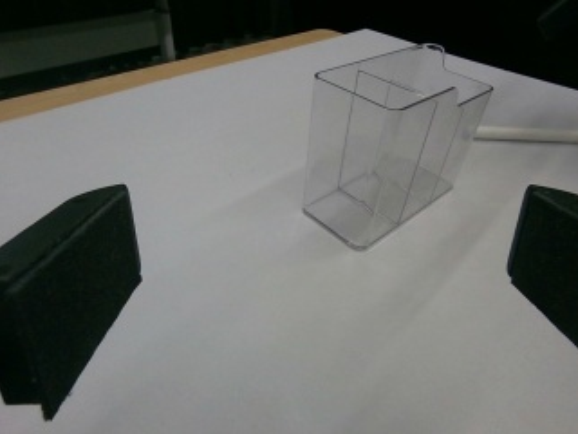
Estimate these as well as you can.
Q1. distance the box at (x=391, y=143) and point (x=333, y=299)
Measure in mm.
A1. Approximately 95 millimetres.

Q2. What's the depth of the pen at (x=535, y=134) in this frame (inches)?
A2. The depth is 15.5 inches.

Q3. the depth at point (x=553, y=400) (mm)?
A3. About 186 millimetres from the camera.

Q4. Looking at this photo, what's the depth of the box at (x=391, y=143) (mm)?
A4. The camera is 213 millimetres from the box at (x=391, y=143).

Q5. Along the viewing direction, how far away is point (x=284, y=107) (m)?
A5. Around 0.431 metres.

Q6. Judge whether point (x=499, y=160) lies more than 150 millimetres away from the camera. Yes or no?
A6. yes

